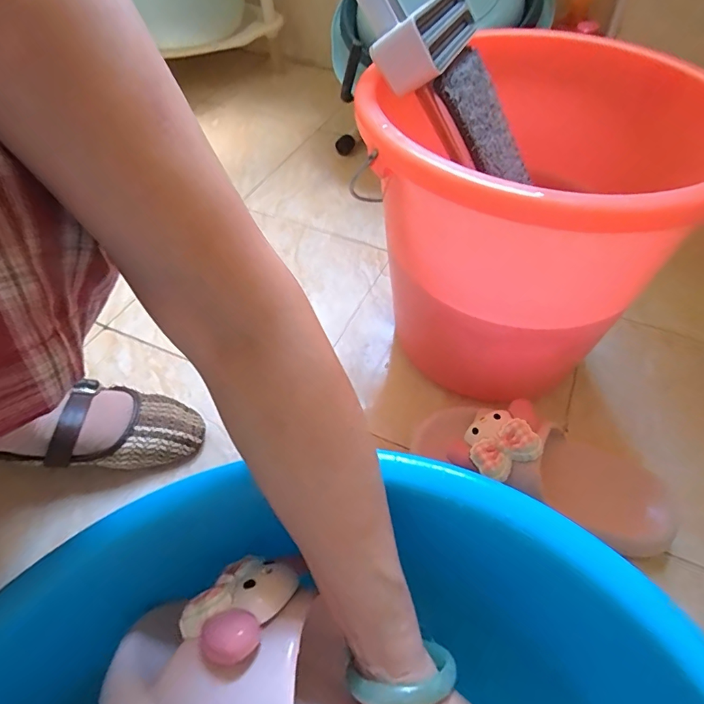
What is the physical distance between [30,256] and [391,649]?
0.258 metres

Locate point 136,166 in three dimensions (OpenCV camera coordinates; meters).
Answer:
(-0.077, -0.067, 0.161)

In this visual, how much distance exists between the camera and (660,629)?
0.230 metres

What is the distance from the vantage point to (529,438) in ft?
1.222

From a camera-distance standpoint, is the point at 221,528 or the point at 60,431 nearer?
the point at 221,528

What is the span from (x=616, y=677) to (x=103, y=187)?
0.368 meters

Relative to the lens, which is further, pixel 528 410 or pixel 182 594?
pixel 528 410

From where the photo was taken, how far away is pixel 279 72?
1137 mm

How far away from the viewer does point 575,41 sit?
40.4cm

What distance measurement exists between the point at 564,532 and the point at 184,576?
0.253 metres

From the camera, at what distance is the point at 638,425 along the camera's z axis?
1.635 feet

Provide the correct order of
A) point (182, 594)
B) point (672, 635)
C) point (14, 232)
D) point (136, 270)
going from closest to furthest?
1. point (14, 232)
2. point (136, 270)
3. point (672, 635)
4. point (182, 594)

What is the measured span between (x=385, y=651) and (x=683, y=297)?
643mm

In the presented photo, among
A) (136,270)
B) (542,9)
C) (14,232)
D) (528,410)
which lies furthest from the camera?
(542,9)

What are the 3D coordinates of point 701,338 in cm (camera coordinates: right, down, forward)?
(47.1, -1.8, 55.2)

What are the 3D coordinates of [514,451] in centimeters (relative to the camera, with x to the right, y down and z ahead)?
(14.2, 8.6, 37.2)

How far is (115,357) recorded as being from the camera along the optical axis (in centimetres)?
58.1

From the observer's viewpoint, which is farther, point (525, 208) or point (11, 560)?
point (11, 560)

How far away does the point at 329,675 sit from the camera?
30.2cm

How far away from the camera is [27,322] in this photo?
15.9cm

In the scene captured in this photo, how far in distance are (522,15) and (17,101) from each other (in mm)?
813

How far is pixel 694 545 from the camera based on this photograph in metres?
0.409

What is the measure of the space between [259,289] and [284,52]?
117.4 cm
